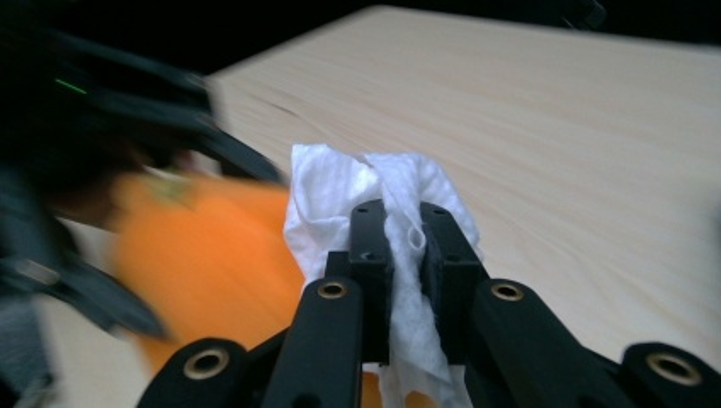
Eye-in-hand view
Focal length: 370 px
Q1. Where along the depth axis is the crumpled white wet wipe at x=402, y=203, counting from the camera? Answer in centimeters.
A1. 10.0 centimeters.

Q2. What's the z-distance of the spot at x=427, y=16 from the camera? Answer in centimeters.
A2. 58.9 centimeters.

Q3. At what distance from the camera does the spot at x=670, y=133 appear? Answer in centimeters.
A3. 29.0 centimeters.

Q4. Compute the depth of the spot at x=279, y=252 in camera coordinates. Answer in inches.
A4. 4.3 inches.

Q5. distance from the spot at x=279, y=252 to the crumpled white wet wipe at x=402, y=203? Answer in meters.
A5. 0.039 meters.

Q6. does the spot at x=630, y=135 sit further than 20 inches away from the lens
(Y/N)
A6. N.

